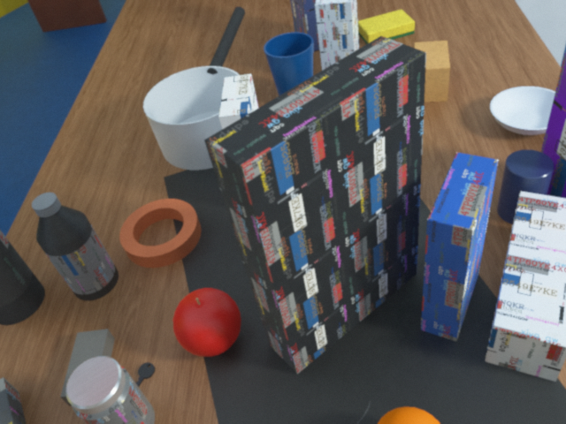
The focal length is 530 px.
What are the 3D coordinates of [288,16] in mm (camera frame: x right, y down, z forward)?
(13, -455, 1237)

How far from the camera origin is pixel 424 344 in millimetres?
604

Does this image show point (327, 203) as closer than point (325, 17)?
Yes

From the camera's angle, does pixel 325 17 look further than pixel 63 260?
Yes

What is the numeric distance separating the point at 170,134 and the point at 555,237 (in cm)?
55.9

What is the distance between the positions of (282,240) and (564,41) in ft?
5.890

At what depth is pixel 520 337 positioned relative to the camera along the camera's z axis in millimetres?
525

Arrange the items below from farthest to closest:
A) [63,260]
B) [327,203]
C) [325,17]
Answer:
[325,17], [63,260], [327,203]

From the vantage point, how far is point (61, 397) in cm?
60.0

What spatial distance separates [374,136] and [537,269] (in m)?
0.250

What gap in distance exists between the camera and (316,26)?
1067mm

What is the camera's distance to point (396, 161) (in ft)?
1.681

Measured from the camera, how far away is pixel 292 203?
44.2 cm

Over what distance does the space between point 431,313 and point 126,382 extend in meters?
0.327

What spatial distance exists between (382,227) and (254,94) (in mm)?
299

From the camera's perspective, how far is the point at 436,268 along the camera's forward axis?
0.528 meters

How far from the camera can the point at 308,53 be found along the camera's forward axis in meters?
0.900

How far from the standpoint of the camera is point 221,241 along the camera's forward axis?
2.500 ft

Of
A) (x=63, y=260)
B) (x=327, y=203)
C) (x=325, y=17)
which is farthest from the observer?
(x=325, y=17)

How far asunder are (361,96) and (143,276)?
44.0cm

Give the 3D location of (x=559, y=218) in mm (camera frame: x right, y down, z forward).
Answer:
(315, 8, 616)

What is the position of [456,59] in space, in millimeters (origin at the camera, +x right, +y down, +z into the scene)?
(324, -285, 1002)
